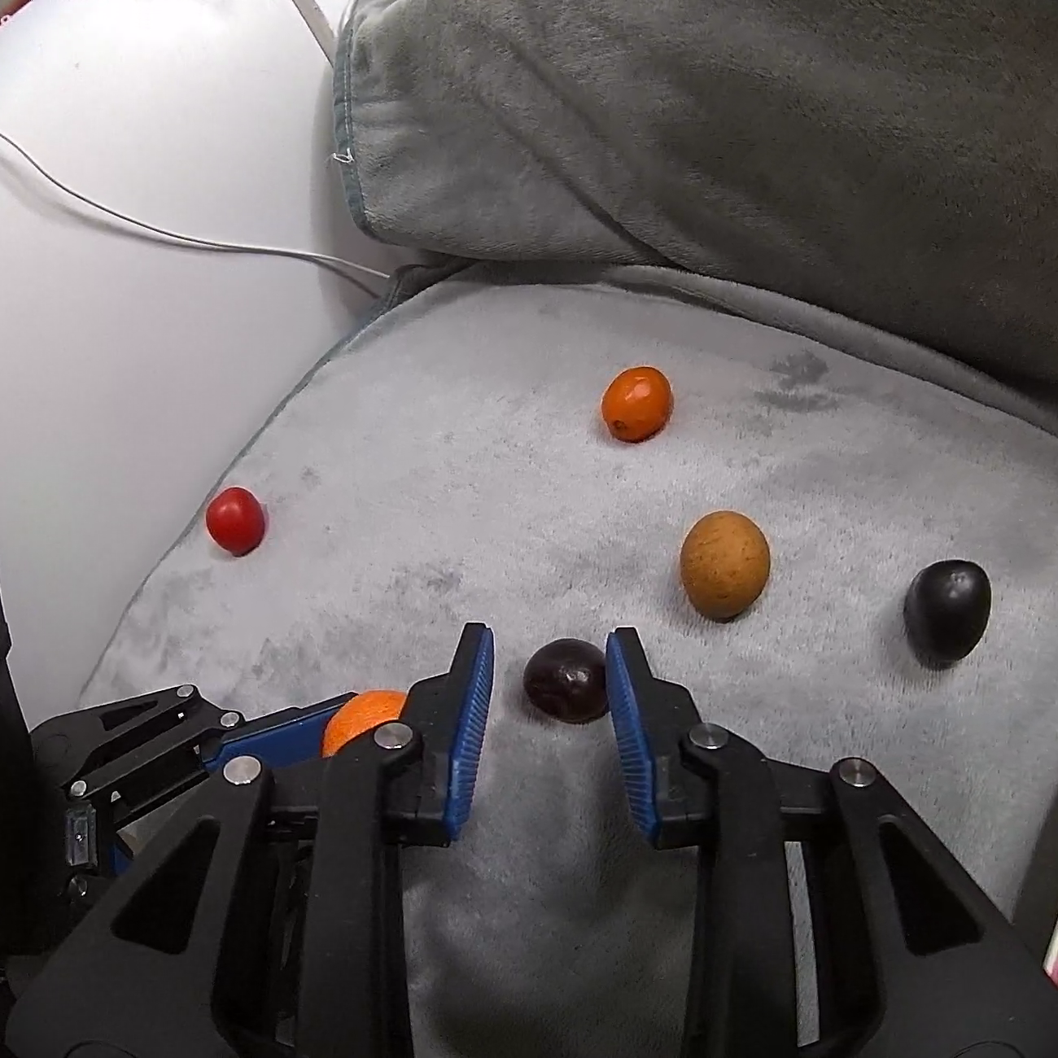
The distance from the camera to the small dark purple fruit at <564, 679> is 12.4 centimeters.
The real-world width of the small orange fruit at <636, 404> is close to 2.7 centimeters.
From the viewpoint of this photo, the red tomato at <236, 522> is 21.7 centimeters away.
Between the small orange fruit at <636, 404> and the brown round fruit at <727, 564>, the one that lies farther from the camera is the small orange fruit.
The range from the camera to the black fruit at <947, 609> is 8.8 centimeters.
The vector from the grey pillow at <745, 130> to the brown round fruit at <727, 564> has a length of 14.7 centimeters.
